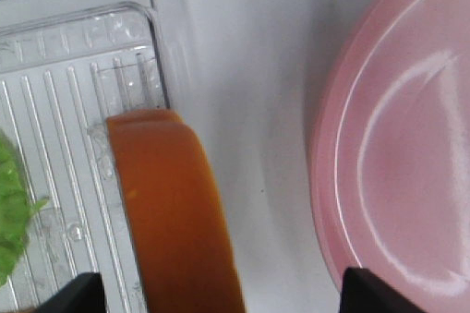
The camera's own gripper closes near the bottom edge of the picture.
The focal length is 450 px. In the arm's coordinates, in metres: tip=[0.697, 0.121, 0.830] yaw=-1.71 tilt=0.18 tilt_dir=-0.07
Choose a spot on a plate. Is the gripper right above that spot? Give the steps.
Plate: at (414, 142)
Where the gripper would land: (220, 302)
Error right in the image ≈ 0.087 m
Error up in the image ≈ 0.035 m
Image right, in the arm's axes = (cos(yaw), sin(yaw)) = (cos(-1.71), sin(-1.71)) = (-0.139, -0.990)
Image up, in the arm's axes = (-sin(yaw), cos(yaw)) = (0.990, -0.139)
Move = error right × image right + error up × image up = 0.087 × (-0.139, -0.990) + 0.035 × (0.990, -0.139) = (0.023, -0.091) m
New position = tip + move = (0.697, 0.121) + (0.023, -0.091) = (0.720, 0.030) m
Length of the move = √(0.023² + (-0.091)²) = 0.094 m
Lined up (within 0.02 m)? 0.094 ≥ 0.02, so no
